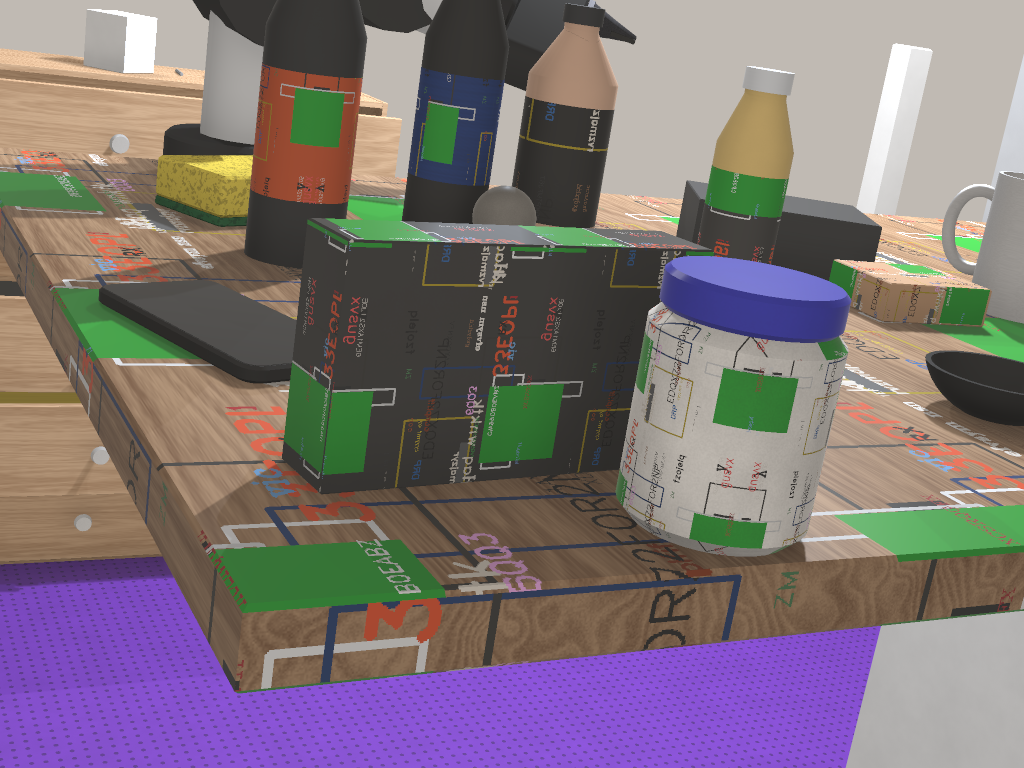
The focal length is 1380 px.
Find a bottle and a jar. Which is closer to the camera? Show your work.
Bottle: pixel (567, 124), depth ≈ 99.6 cm
Jar: pixel (733, 405), depth ≈ 47.3 cm
Compare the depths: 47.3 < 99.6
Answer: jar
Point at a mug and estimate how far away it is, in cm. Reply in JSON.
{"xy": [996, 244], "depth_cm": 101.3}
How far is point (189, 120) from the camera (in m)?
2.002
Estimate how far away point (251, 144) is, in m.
1.045
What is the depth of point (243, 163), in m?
0.961
